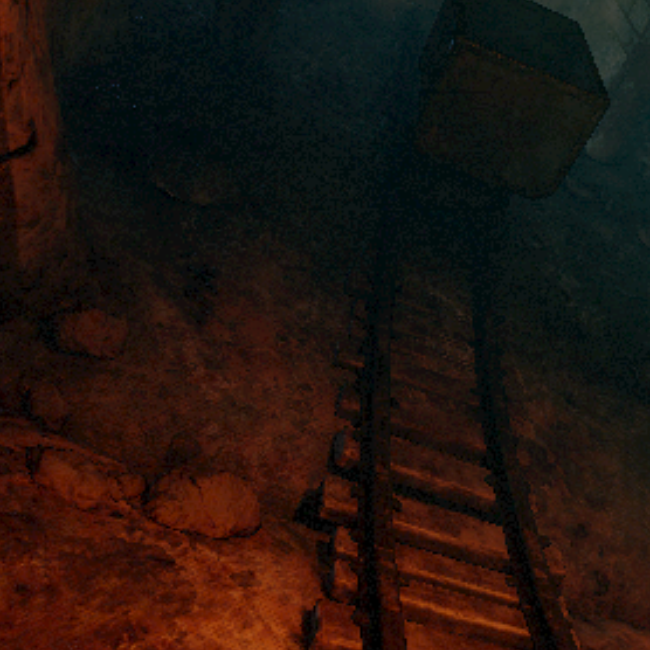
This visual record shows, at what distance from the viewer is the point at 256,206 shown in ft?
16.6

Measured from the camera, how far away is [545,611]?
2863mm

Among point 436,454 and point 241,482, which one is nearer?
point 241,482

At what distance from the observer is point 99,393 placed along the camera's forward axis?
11.3 feet

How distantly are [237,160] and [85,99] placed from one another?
1.18 meters

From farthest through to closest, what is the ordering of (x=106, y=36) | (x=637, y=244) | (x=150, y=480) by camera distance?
(x=637, y=244)
(x=106, y=36)
(x=150, y=480)

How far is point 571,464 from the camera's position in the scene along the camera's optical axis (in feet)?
13.8

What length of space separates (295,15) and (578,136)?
15.0 ft

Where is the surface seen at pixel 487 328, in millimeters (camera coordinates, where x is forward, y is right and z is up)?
(4759, 1058, -29)

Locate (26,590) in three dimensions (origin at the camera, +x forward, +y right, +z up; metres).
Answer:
(2.37, -0.92, -0.83)

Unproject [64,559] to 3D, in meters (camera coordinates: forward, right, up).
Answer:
(2.52, -0.86, -0.78)

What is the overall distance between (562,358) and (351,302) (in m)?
1.53

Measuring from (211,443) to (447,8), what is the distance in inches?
140

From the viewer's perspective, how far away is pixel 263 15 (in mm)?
6611

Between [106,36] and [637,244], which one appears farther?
[637,244]

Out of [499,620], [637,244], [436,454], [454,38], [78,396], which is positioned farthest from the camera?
[637,244]

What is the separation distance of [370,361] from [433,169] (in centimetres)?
167

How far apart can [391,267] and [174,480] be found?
94.5 inches

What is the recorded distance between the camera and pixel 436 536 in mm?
3236

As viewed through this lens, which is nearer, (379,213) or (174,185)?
(174,185)

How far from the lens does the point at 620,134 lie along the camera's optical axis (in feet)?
26.2

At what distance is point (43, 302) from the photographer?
3.63m

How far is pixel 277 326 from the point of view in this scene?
422 centimetres
